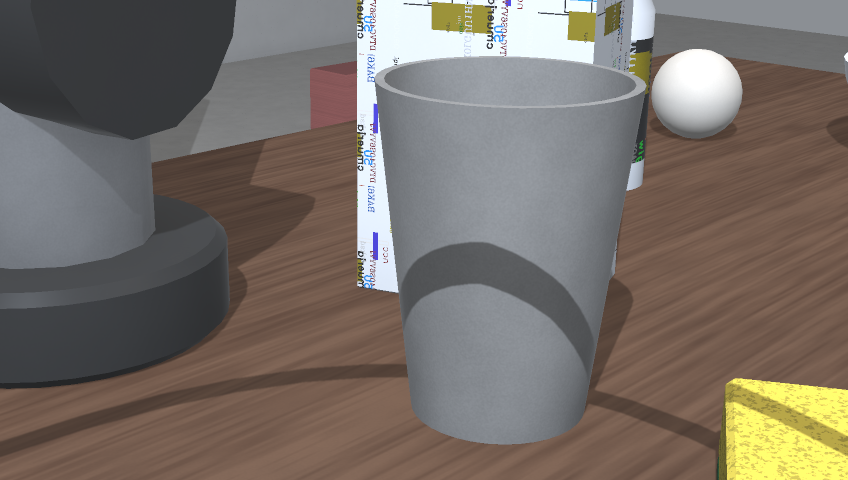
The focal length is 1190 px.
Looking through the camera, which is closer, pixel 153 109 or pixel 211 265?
pixel 153 109

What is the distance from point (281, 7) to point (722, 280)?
4188mm

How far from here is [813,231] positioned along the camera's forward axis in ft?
1.931

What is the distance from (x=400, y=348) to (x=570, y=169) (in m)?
0.132

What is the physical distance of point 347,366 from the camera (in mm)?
430

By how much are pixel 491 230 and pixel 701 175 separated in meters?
0.369

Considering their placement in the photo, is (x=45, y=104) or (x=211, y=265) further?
(x=211, y=265)

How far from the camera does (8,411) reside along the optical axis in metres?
0.393

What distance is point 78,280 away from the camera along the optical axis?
1.347 ft

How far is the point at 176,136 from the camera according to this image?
10.879ft

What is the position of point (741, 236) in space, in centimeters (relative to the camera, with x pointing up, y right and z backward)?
(0.2, 15.4, -57.9)

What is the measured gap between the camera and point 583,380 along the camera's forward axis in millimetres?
383

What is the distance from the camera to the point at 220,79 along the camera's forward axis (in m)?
4.103

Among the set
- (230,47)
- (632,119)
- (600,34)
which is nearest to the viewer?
(632,119)

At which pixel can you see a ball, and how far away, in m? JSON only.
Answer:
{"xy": [696, 93], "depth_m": 0.737}

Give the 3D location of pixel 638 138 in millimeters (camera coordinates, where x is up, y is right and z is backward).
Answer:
(55, 116, -648)

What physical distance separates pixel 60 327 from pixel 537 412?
16.2 centimetres

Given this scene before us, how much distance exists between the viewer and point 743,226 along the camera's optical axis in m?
0.595
